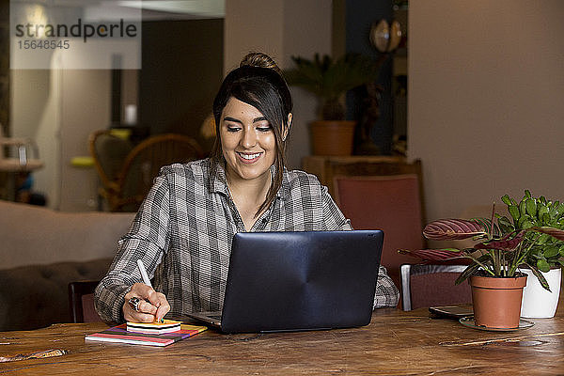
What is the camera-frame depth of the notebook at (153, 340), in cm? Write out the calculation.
Edge pixels: (86, 335), (199, 333)
True size across the line of sight ~ 26.0 cm
Apparent size = sqrt((199 - 86)**2 + (335 - 333)**2) = 113 px
Focal length ~ 1420 px
Distance from the camera = focal length * true size / apparent size = 1420 * 26.0 / 113 = 326.7 cm
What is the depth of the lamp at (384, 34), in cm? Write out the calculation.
Edge pixels: (384, 19), (384, 53)
True size across the line of sight ~ 22.0 cm
Apparent size = 53 - 19 = 34 px
Distance from the camera = focal length * true size / apparent size = 1420 * 22.0 / 34 = 918.8 cm
